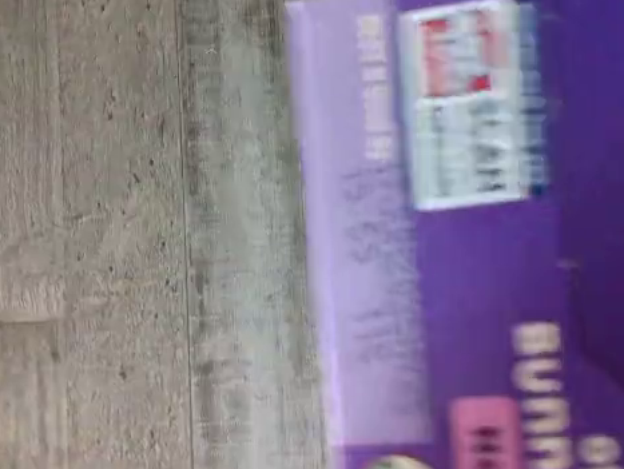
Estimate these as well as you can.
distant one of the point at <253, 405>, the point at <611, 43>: the point at <253, 405>
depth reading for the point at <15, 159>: 0.378 m
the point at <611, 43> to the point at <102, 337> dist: 0.315 m
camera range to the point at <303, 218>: 0.371 m
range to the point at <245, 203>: 0.373 m
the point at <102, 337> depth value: 0.374 m
